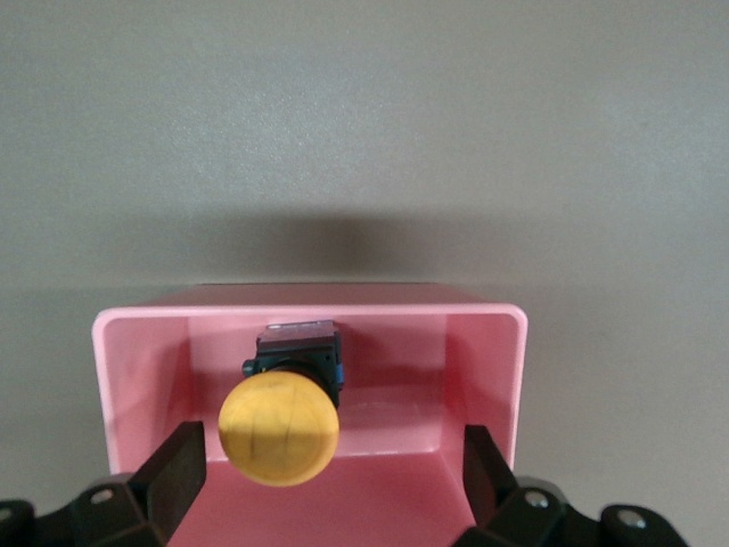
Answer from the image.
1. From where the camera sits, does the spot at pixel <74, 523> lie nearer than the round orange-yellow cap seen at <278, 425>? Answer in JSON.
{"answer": true}
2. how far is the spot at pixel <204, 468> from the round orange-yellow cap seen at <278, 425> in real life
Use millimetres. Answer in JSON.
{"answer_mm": 39}
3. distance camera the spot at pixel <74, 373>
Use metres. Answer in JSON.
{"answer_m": 0.21}
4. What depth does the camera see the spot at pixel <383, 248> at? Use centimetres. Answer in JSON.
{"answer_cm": 22}
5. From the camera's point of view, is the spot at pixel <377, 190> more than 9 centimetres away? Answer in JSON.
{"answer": true}
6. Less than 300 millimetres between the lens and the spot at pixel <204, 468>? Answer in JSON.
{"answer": true}
